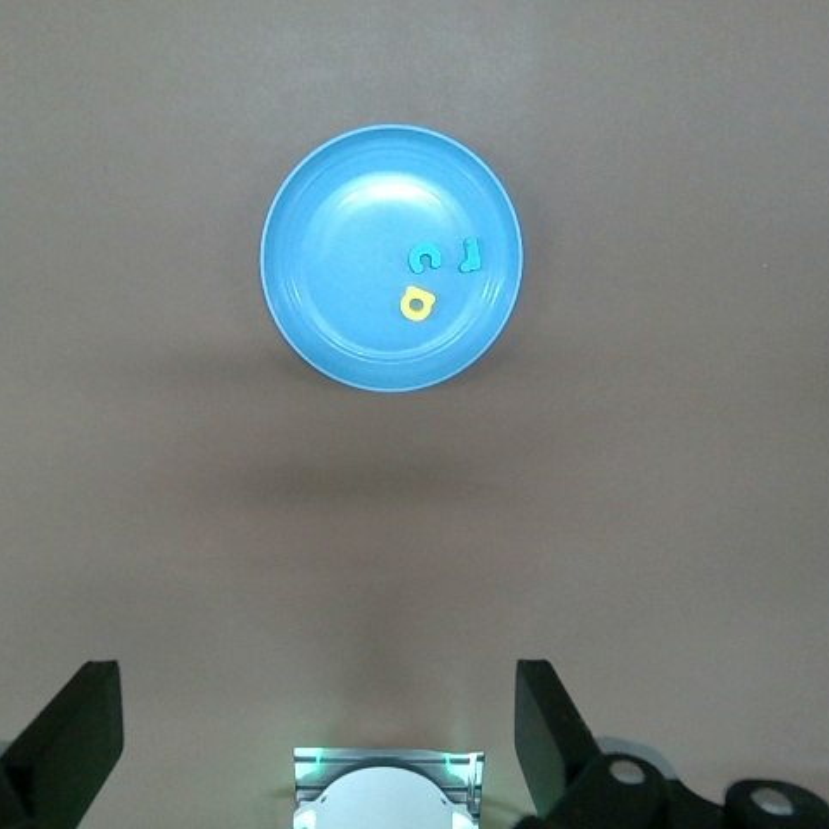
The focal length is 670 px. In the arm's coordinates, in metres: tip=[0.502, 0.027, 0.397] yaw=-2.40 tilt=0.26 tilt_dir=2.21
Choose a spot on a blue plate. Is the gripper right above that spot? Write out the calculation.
Blue plate: pixel (394, 237)
Where the gripper would land: (361, 330)
Gap right in the picture ~ 0.027 m
Gap up in the picture ~ 0.071 m
Picture right, in the arm's axes = (cos(yaw), sin(yaw)) = (cos(-2.40), sin(-2.40)) = (-0.737, -0.675)
Picture up, in the arm's axes = (-sin(yaw), cos(yaw)) = (0.675, -0.737)
Move = gap right * picture right + gap up * picture up = 0.027 * (-0.737, -0.675) + 0.071 * (0.675, -0.737) = (0.028, -0.071) m
New position = tip + move = (0.502, 0.027) + (0.028, -0.071) = (0.530, -0.044) m
Length of the move = sqrt(0.028**2 + (-0.071)**2) = 0.076 m
Lined up (within 0.02 m)? 0.076 >= 0.02, so no
